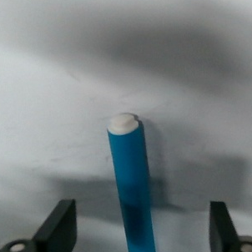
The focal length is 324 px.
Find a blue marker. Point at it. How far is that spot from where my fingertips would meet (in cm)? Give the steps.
Where the fingertips would meet: pixel (145, 216), depth: about 16.4 cm
Blue marker: pixel (129, 198), depth: about 16.5 cm
Forward = object depth - fingertip depth = 16.5 - 16.4 = 0.1 cm
Right of the fingertips: about -0.8 cm
Down from the fingertips: about -0.9 cm
Distance = sqrt(forward^2 + right^2 + down^2) = sqrt(0.1^2 + (-0.8)^2 + (-0.9)^2) = 1.2 cm
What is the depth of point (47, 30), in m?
0.153
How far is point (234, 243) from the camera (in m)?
0.117
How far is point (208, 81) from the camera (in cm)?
15.7
